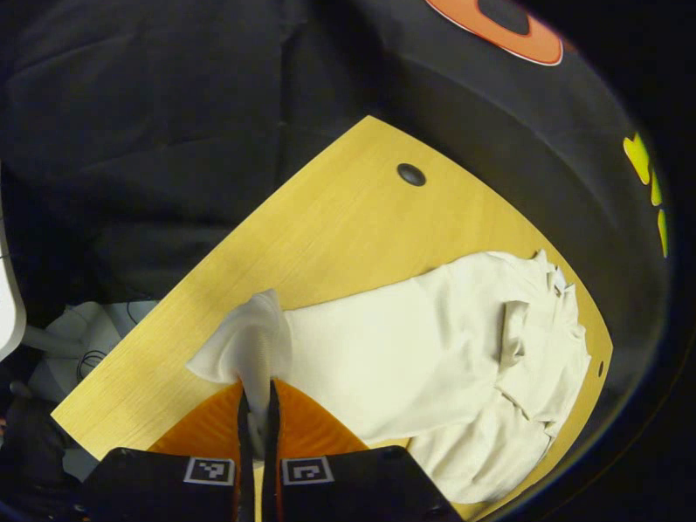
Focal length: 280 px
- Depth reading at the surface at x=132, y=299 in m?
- About 0.86 metres
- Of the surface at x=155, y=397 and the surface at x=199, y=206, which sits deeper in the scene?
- The surface at x=199, y=206
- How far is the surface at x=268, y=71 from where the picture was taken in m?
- About 0.46 metres
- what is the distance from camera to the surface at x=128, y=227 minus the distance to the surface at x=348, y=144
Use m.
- About 0.20 metres
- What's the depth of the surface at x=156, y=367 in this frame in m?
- About 0.19 metres
